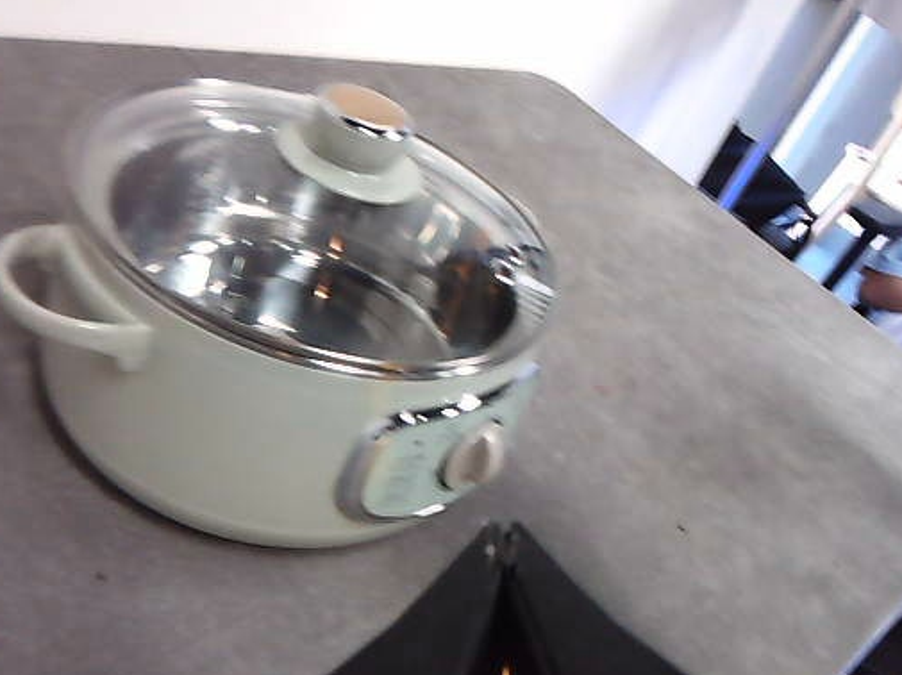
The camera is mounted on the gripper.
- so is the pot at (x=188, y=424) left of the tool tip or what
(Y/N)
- Y.
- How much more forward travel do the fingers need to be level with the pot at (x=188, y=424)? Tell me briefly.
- The pot at (x=188, y=424) is 8.1 inches ahead.
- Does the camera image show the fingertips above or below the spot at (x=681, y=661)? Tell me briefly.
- In the camera image, the fingertips are above the spot at (x=681, y=661).
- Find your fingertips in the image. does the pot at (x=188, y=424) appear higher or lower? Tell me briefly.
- The pot at (x=188, y=424) is higher in the image.
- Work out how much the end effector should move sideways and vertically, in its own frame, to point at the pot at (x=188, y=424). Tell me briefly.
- You'd move 5.2 inches to the left and 2.4 inches down.
